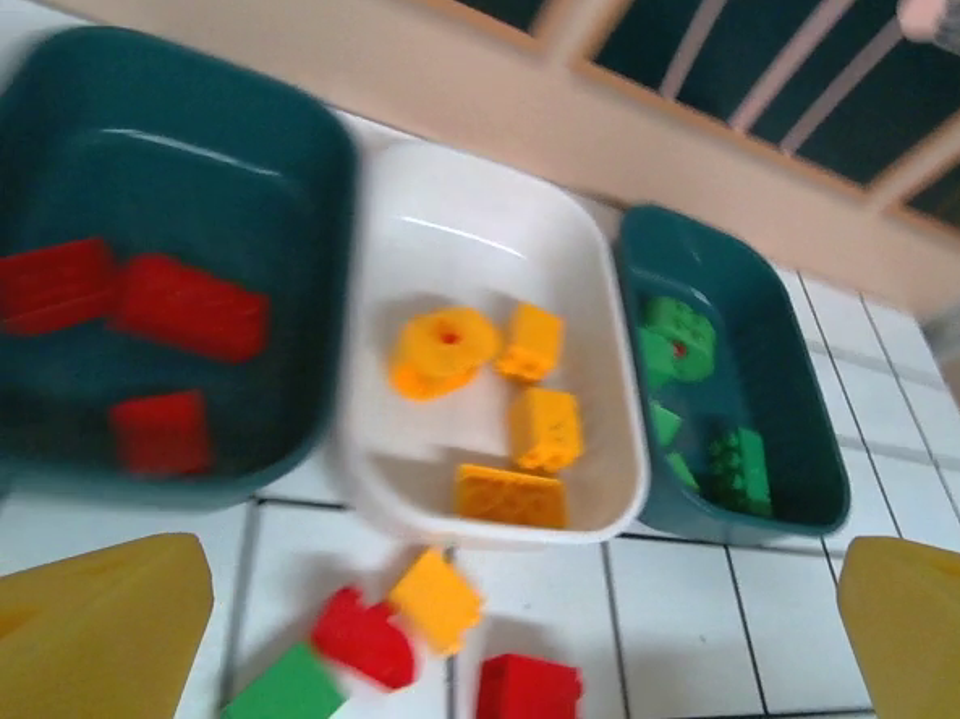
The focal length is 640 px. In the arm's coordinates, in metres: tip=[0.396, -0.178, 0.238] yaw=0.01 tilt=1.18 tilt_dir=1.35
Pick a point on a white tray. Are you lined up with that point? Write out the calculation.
White tray: at (470, 250)
Spot straight below the gripper: below the picture
Gap right in the picture: about 0.080 m
Gap up in the picture: about 0.294 m
Picture right, in the arm's axes = (cos(yaw), sin(yaw)) = (cos(0.01), sin(0.01)) = (1.000, 0.010)
Picture up, in the arm's axes = (-sin(yaw), cos(yaw)) = (-0.010, 1.000)
Move = gap right * picture right + gap up * picture up = 0.080 * (1.000, 0.010) + 0.294 * (-0.010, 1.000) = (0.077, 0.295) m
New position = tip + move = (0.396, -0.178) + (0.077, 0.295) = (0.473, 0.117) m
Length of the move = sqrt(0.077^2 + 0.295^2) = 0.305 m
Lined up (within 0.02 m)? 0.305 >= 0.02, so no
